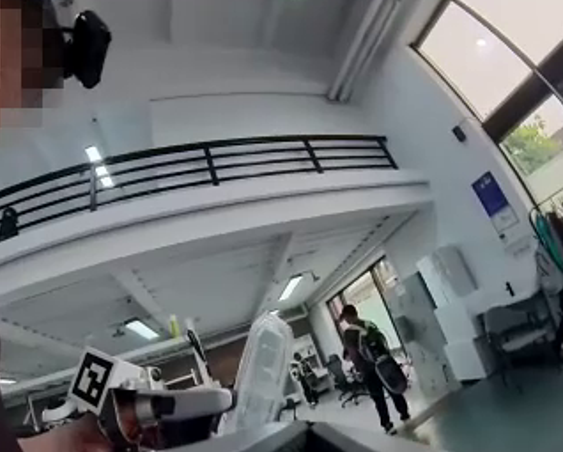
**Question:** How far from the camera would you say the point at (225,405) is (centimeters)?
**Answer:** about 22.6 centimeters

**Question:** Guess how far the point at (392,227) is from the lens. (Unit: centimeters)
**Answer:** about 396.6 centimeters

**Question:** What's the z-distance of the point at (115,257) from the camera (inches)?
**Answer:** about 83.3 inches

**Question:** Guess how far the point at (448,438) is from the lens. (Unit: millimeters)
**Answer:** about 1437 millimeters

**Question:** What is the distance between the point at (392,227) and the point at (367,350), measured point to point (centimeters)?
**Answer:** about 207.2 centimeters

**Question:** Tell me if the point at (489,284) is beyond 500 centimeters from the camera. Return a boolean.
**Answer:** false

